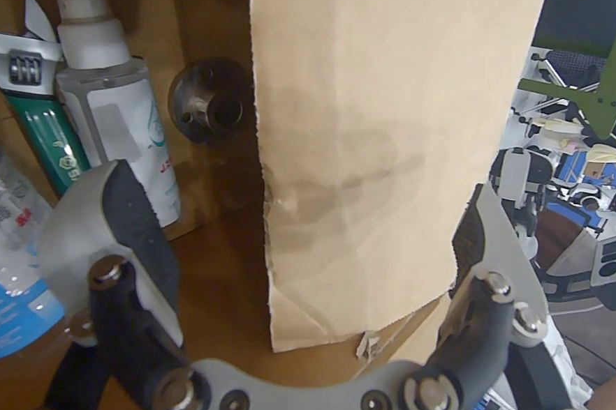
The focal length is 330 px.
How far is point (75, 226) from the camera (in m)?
0.085
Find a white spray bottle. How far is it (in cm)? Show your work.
Location: (105, 90)
Opposite edges: (67, 109), (147, 72)
Span in pixels = sqrt((147 - 67)**2 + (109 - 72)**2) = 88 px
True span ~ 4.0 cm
Depth = focal length * true span / span in pixels = 330 * 4.0 / 88 = 15.0 cm
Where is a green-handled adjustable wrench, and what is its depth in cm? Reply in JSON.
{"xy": [22, 64], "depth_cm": 13.9}
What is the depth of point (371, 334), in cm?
17.9
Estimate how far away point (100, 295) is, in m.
0.074
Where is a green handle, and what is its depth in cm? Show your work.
Location: (52, 138)
Opposite edges: (30, 145), (70, 125)
Span in pixels = sqrt((70 - 30)**2 + (145 - 125)**2) = 45 px
True span ~ 2.1 cm
Depth = focal length * true span / span in pixels = 330 * 2.1 / 45 = 15.4 cm
